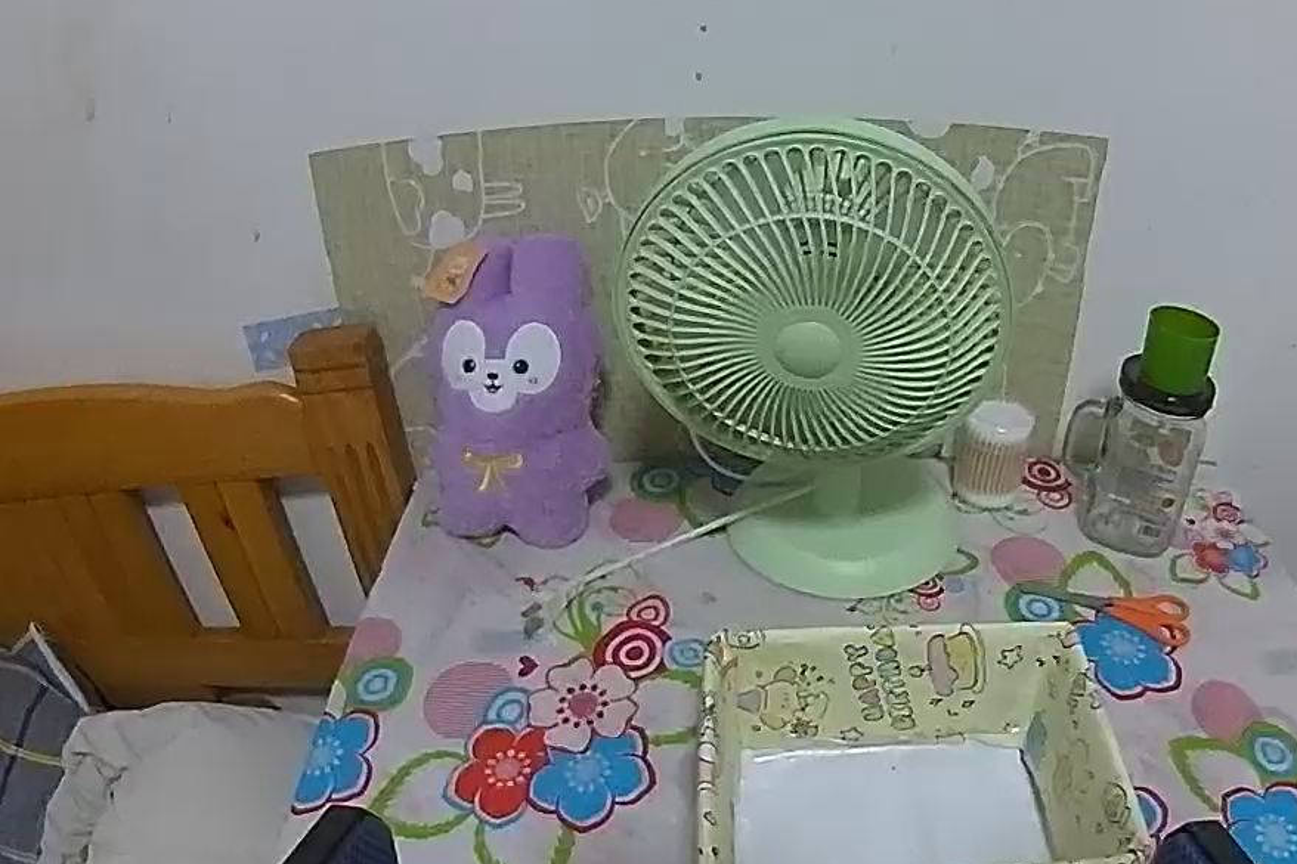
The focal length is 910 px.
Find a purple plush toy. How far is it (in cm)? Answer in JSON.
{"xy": [514, 350], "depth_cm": 60.9}
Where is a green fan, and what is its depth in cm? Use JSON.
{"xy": [810, 278], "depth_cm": 43.7}
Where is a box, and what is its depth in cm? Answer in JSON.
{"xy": [907, 798], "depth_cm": 48.7}
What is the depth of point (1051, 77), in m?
0.570
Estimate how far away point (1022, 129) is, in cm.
59.7
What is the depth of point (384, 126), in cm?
56.4
